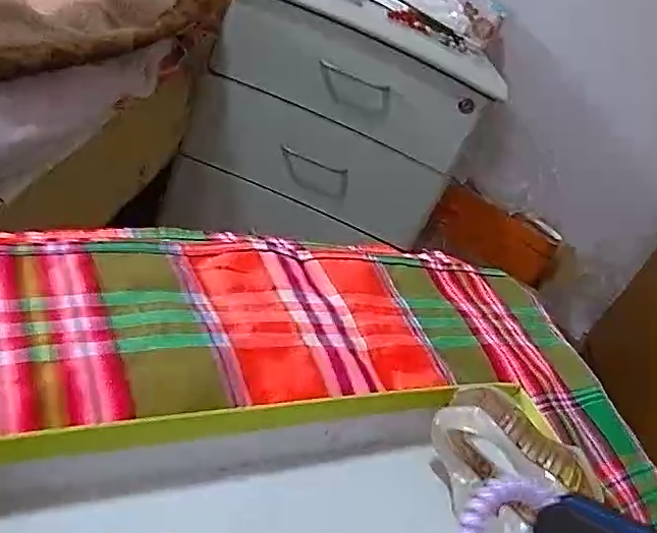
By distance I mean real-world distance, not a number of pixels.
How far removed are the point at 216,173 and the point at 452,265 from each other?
57.1 cm

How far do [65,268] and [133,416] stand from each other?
3.68 inches

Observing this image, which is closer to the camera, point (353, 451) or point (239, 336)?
point (353, 451)

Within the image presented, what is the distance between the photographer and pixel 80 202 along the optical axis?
695mm

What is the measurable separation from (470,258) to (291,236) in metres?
0.41

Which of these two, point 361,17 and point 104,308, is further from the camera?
point 361,17

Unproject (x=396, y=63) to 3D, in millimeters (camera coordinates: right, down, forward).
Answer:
(101, -285, 843)

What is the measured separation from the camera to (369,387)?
0.31 metres

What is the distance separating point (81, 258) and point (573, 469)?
25.0cm

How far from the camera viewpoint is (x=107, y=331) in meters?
0.26

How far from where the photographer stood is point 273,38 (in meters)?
0.84

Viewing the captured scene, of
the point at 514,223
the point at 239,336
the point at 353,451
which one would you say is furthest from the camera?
the point at 514,223

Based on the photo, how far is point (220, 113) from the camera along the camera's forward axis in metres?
0.90

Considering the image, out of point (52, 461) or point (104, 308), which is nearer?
point (52, 461)

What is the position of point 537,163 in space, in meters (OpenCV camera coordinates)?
(0.468, -0.246, 1.345)

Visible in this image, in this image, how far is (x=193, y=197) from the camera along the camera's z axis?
3.175 ft

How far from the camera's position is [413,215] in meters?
0.95

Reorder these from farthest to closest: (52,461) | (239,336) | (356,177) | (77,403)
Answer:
(356,177)
(239,336)
(77,403)
(52,461)

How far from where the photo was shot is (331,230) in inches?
38.35

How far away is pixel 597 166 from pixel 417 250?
533mm

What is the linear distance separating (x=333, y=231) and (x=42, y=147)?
1.707 ft

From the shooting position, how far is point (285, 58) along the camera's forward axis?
2.799 feet

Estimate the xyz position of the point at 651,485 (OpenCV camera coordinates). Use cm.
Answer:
(22.5, 13.2, 36.7)
